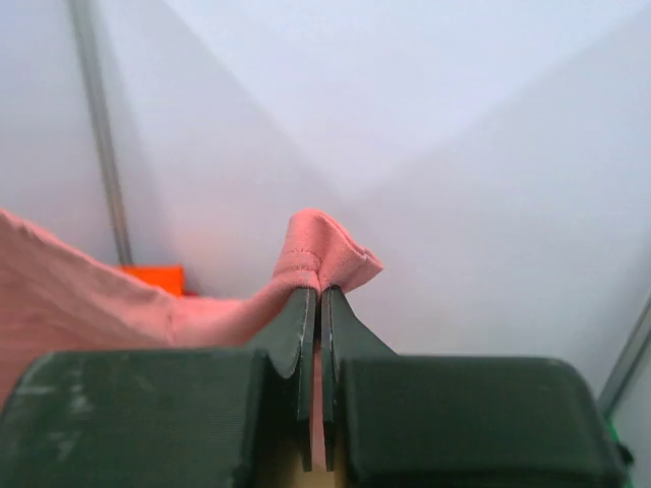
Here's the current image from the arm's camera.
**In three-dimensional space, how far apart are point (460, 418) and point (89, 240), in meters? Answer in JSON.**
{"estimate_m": 1.170}

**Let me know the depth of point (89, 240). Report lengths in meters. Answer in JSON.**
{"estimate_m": 1.020}

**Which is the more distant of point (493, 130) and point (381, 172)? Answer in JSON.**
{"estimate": "point (381, 172)"}

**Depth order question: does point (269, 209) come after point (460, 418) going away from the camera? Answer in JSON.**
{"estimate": true}

